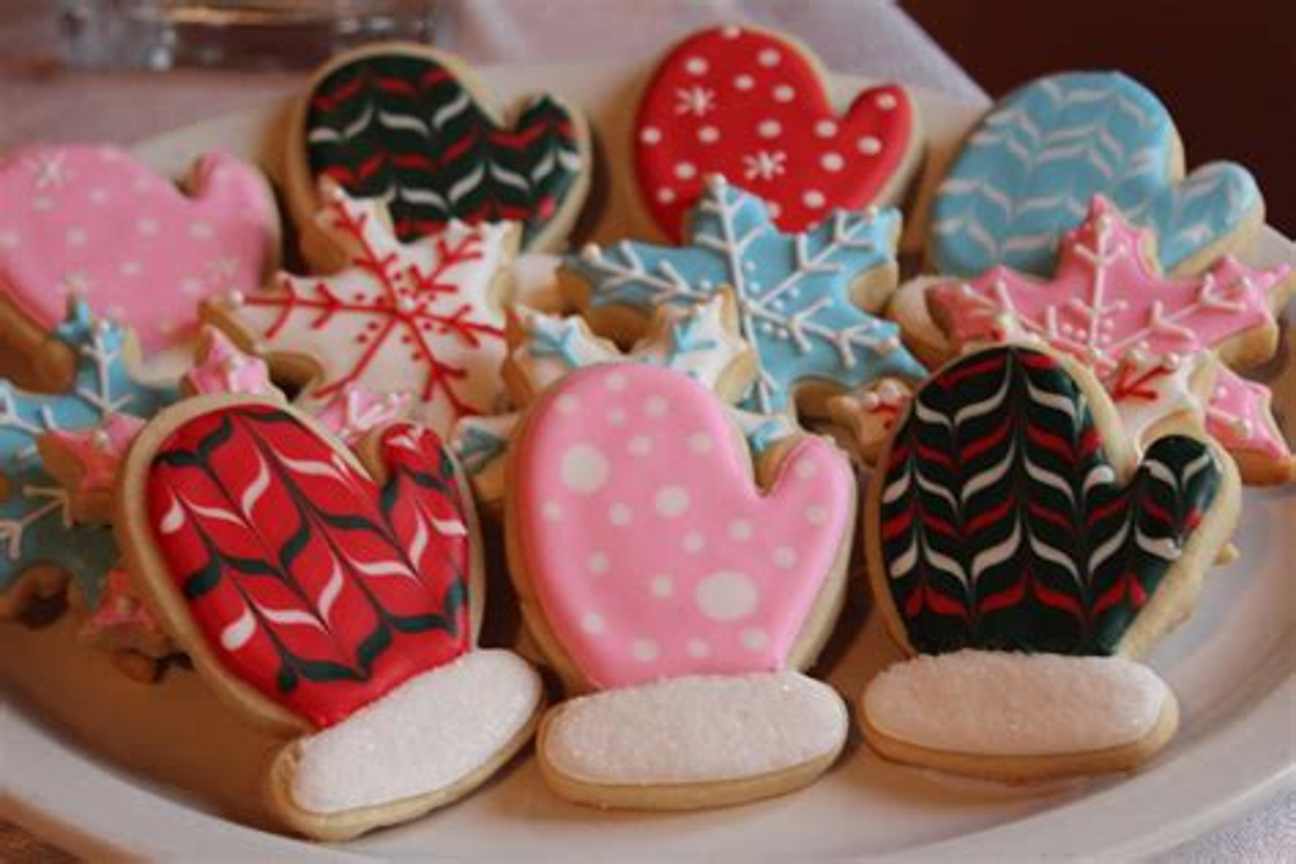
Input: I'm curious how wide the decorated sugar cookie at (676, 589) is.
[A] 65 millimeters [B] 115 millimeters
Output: A
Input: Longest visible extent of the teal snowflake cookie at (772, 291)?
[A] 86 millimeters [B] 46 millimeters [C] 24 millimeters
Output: A
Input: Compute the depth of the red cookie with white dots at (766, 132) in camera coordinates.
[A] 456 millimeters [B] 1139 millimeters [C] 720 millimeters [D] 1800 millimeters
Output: C
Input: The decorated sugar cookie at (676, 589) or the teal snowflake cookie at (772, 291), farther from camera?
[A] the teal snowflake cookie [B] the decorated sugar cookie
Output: A
